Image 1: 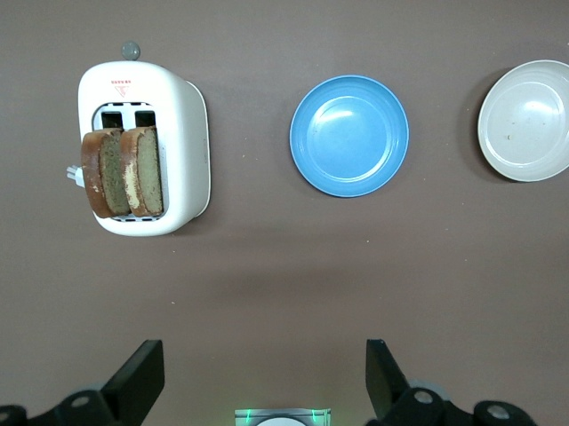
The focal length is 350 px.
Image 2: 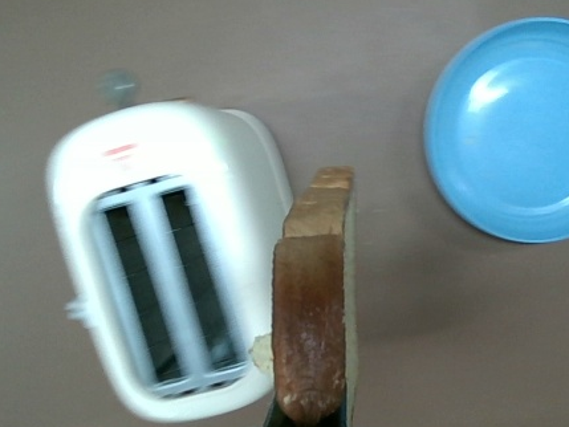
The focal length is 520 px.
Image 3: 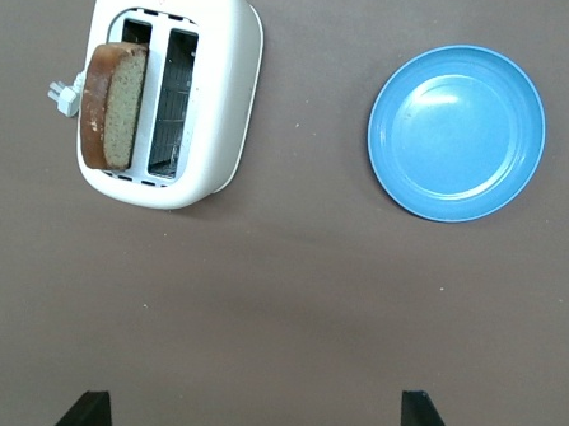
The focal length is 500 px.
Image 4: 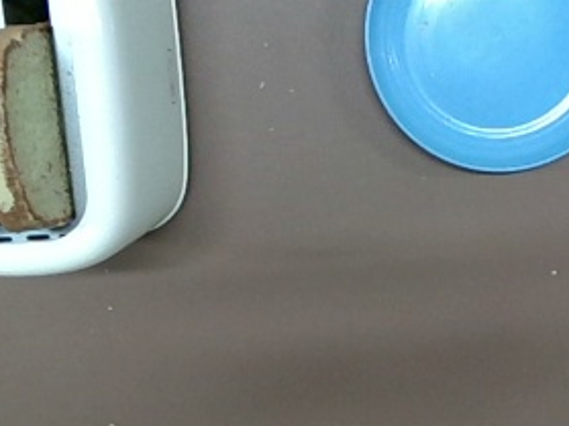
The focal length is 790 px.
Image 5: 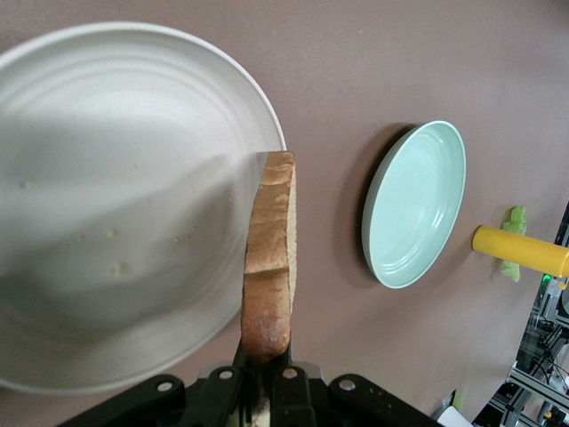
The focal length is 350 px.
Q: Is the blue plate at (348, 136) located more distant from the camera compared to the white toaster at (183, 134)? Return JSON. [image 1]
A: {"answer": true}
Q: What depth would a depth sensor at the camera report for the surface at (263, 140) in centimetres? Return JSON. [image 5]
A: {"answer_cm": 23.3}
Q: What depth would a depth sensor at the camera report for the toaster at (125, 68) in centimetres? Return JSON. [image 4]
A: {"answer_cm": 46.9}
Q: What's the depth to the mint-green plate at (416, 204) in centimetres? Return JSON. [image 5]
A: {"answer_cm": 43.8}
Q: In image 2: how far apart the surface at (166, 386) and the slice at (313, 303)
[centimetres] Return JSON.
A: {"answer_cm": 25.6}
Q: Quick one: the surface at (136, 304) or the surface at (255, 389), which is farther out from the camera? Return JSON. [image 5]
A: {"answer": "surface at (136, 304)"}
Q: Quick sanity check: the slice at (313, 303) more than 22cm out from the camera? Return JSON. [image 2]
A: {"answer": false}
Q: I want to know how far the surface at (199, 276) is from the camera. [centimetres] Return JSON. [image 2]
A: {"answer_cm": 37.5}
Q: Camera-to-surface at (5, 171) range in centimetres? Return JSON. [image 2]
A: {"answer_cm": 54.0}
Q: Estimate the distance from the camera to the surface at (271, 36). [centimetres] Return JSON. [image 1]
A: {"answer_cm": 55.6}
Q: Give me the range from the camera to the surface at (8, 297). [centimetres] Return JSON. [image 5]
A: {"answer_cm": 17.4}
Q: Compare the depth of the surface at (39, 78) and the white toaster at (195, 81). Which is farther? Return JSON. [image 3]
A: {"answer": "surface at (39, 78)"}
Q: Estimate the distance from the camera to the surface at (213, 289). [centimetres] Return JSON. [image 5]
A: {"answer_cm": 25.1}
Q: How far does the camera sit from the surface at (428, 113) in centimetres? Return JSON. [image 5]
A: {"answer_cm": 40.5}
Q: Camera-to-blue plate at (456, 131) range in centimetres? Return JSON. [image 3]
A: {"answer_cm": 56.7}
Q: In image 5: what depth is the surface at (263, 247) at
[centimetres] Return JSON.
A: {"answer_cm": 14.0}
